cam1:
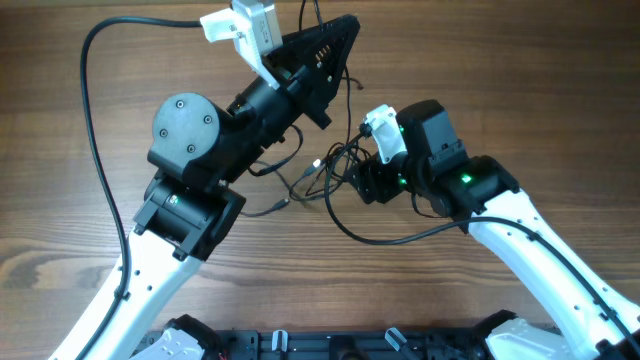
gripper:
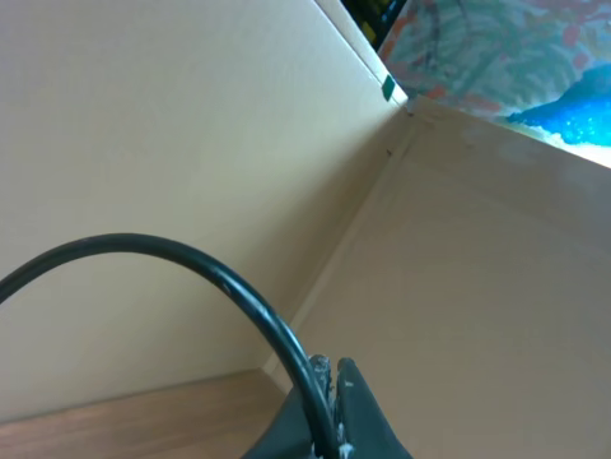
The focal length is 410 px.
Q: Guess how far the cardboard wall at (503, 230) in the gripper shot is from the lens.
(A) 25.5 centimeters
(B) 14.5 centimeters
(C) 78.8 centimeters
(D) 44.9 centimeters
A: C
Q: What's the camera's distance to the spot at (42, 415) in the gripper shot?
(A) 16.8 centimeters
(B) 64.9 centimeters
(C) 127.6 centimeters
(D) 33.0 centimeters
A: B
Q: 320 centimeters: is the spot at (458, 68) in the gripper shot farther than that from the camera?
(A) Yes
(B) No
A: B
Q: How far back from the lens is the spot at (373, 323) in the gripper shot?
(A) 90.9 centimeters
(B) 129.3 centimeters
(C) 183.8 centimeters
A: A
